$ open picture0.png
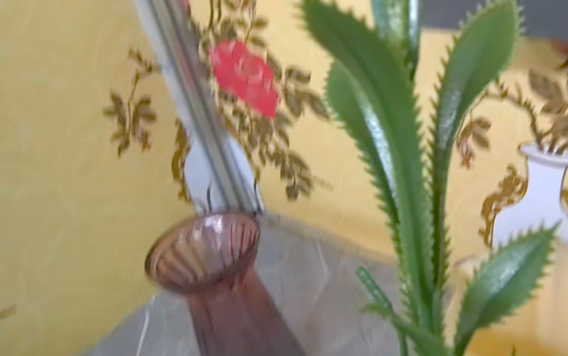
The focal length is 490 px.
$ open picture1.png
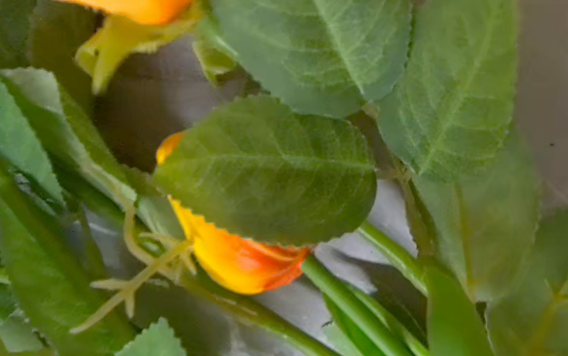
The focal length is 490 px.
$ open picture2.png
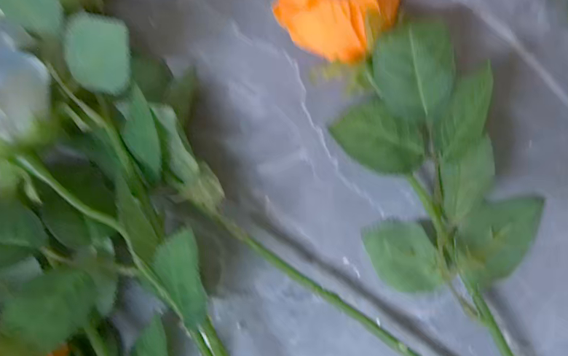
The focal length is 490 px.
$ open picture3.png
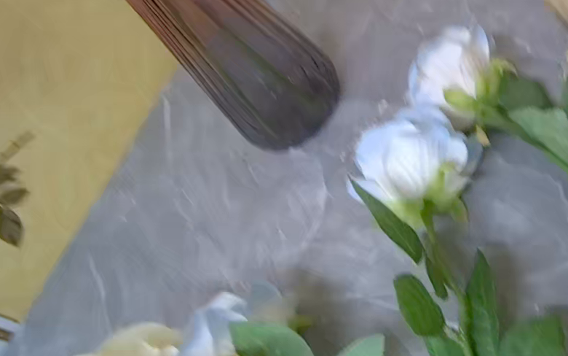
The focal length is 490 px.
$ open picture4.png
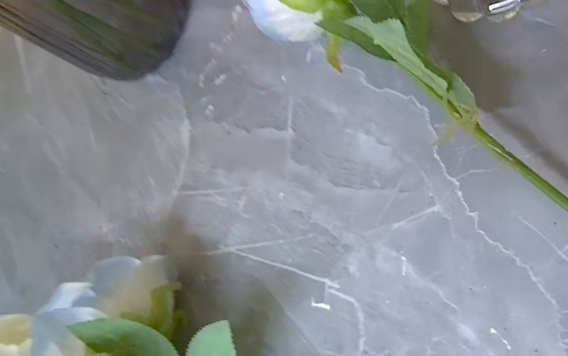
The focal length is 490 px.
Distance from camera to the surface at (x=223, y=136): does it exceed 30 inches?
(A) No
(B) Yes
(A)
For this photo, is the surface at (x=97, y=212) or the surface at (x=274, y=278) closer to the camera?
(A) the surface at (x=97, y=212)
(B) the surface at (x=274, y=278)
(B)
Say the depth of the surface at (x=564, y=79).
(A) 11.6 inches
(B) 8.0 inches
(B)
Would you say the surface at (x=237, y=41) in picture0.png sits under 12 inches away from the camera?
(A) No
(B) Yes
(A)
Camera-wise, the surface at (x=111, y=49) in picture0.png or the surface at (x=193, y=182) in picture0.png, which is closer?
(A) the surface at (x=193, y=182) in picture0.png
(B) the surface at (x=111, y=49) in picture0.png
(B)
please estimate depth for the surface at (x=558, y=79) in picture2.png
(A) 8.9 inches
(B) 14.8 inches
(A)
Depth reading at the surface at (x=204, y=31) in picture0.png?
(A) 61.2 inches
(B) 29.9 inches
(B)
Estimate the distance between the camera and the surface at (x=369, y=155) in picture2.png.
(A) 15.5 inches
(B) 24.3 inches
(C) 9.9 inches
(C)
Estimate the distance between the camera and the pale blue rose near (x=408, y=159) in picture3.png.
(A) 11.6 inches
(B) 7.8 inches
(A)
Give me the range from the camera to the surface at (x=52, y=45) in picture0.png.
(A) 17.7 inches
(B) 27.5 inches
(B)
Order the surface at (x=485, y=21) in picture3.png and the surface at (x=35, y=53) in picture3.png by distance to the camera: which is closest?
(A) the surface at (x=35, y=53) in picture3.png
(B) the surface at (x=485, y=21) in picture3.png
(B)
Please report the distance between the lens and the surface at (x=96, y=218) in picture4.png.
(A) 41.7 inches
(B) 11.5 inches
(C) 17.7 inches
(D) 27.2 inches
(C)
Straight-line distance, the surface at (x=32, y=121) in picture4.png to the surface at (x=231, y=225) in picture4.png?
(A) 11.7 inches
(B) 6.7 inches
(A)
